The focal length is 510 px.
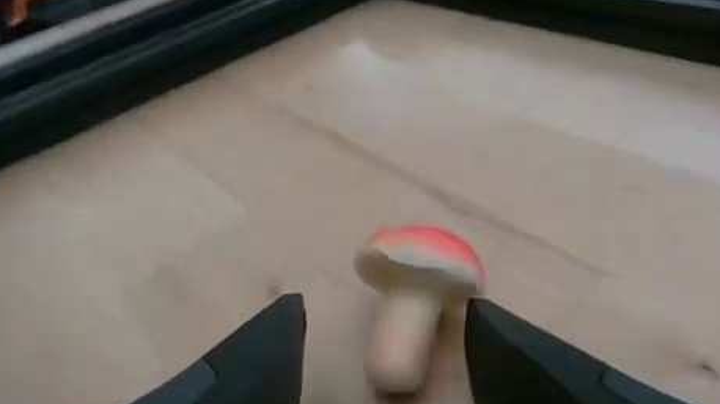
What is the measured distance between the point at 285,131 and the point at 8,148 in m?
0.127

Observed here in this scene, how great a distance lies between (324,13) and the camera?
0.289 metres

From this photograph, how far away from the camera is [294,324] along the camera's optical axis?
0.292 ft

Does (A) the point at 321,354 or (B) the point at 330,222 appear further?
(B) the point at 330,222

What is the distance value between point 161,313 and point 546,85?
140 mm

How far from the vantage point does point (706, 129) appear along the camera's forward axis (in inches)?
5.61

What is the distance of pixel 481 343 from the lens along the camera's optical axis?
9.4cm

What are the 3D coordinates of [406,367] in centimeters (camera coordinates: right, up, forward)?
(0.9, -3.1, 9.3)

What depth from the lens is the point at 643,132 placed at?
0.476 feet

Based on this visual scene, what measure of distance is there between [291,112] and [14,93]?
0.468ft

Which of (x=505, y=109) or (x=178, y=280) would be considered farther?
(x=505, y=109)

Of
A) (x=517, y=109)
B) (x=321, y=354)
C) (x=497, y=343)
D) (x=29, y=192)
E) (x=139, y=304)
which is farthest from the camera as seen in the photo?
(x=29, y=192)

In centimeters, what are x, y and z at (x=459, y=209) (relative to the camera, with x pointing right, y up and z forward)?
(2.6, -0.2, 13.2)

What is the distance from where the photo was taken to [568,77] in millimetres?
176

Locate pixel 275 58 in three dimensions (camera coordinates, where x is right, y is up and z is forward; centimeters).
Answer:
(-4.1, 7.0, 25.2)

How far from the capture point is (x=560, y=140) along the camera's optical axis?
0.486 feet

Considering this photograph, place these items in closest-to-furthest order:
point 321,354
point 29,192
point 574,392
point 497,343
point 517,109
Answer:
1. point 574,392
2. point 497,343
3. point 321,354
4. point 517,109
5. point 29,192

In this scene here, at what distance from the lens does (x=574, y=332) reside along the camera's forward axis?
0.098 meters

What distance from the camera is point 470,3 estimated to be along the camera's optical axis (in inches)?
10.28

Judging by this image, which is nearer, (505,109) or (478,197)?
(478,197)

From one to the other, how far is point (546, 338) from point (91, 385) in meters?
0.098

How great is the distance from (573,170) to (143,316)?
0.385ft

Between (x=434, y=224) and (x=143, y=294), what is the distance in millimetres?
78
